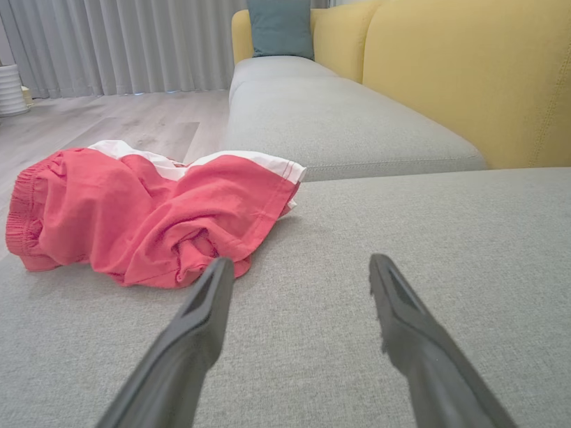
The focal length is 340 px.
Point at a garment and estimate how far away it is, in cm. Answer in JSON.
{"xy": [127, 212], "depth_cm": 30.5}
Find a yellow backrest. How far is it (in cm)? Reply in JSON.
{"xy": [537, 56], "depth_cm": 61.4}
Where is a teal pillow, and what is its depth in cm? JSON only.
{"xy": [279, 14], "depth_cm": 248.0}
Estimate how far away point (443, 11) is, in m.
0.918
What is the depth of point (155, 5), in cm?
312.8
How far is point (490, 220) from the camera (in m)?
0.360
